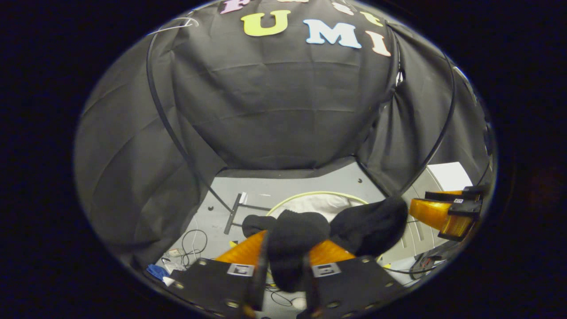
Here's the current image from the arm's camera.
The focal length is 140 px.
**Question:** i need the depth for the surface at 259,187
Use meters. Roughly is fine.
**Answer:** 0.85 meters.

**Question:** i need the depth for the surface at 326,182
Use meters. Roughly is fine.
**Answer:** 0.88 meters.

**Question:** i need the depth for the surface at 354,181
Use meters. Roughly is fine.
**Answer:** 0.89 meters.

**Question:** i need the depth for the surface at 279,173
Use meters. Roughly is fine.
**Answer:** 0.92 meters.

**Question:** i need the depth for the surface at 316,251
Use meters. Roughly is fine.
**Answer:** 0.09 meters.

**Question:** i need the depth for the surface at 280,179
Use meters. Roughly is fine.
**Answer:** 0.89 meters.

